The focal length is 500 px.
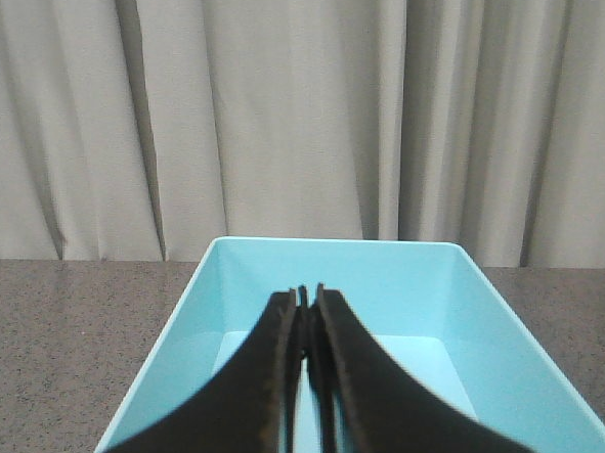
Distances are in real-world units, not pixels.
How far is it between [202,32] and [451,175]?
37.4 cm

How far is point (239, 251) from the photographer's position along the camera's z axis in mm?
491

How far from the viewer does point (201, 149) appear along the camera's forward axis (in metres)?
0.629

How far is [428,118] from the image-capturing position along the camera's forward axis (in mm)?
653

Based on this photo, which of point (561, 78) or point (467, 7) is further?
point (561, 78)

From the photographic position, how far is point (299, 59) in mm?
598

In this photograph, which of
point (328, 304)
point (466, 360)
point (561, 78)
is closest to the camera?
point (328, 304)

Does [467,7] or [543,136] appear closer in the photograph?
[467,7]

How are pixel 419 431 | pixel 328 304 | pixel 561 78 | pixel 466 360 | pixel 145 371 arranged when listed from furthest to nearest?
pixel 561 78
pixel 466 360
pixel 145 371
pixel 328 304
pixel 419 431

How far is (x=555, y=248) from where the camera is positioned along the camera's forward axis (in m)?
0.706

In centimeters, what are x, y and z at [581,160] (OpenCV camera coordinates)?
(36.2, -8.6, 65.1)

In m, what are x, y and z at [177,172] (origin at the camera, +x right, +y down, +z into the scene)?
(-0.159, -0.069, 0.638)

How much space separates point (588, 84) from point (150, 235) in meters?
0.591

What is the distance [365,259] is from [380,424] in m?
0.424

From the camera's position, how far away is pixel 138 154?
2.117 ft

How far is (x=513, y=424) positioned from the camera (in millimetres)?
337

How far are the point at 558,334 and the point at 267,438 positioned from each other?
544 millimetres

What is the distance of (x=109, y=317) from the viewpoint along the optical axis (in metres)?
0.547

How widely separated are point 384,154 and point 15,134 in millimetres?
468

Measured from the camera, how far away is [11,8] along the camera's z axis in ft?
1.946

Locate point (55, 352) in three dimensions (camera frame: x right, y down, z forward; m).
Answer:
(-0.234, 0.119, 0.486)

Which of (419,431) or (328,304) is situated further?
(328,304)
